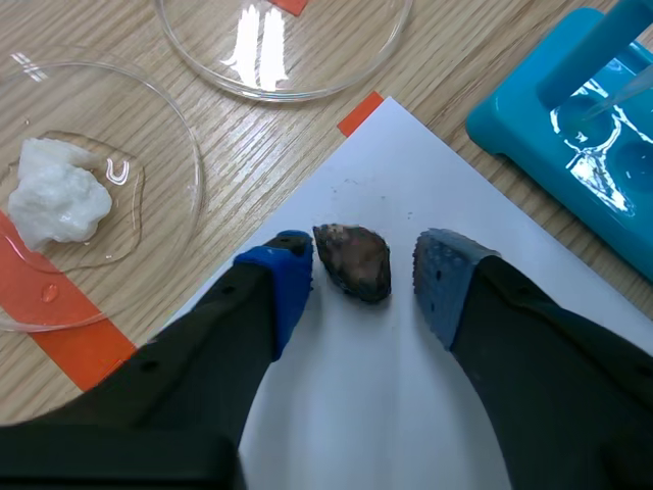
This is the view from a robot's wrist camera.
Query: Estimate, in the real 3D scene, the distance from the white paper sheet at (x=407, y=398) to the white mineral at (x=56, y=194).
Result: The distance from the white paper sheet at (x=407, y=398) to the white mineral at (x=56, y=194) is 12.0 cm.
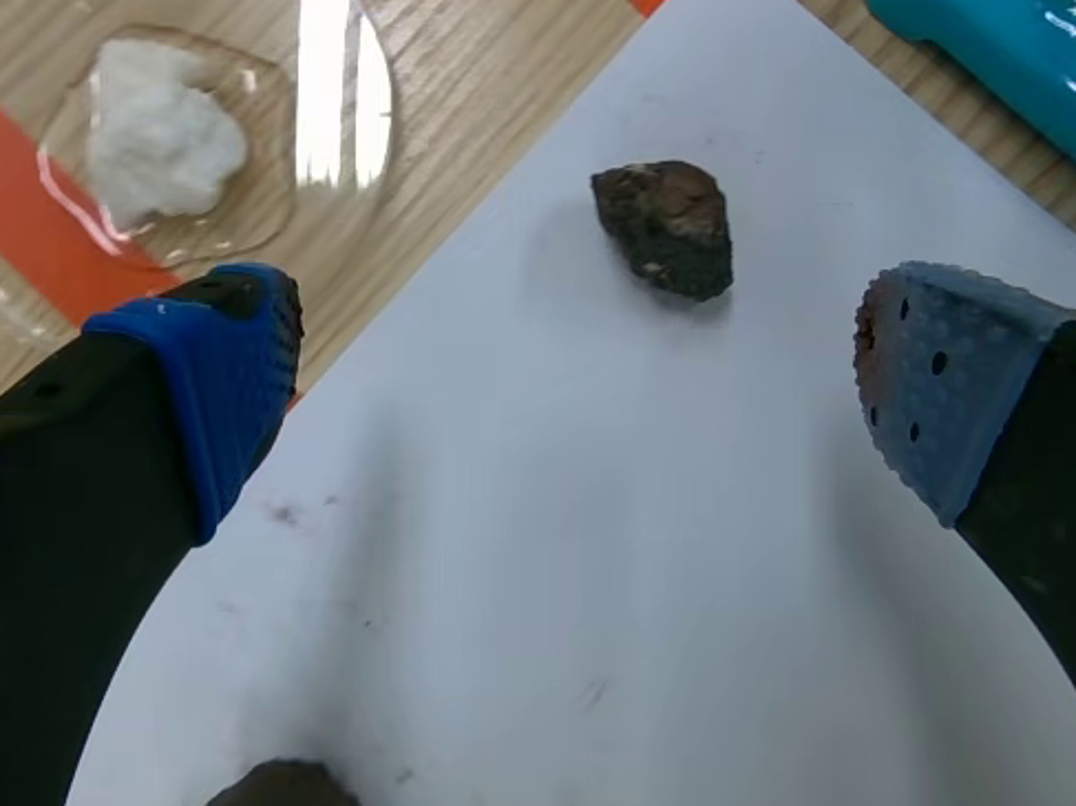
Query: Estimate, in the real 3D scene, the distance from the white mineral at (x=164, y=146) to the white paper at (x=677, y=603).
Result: The distance from the white mineral at (x=164, y=146) to the white paper at (x=677, y=603) is 12.0 cm.
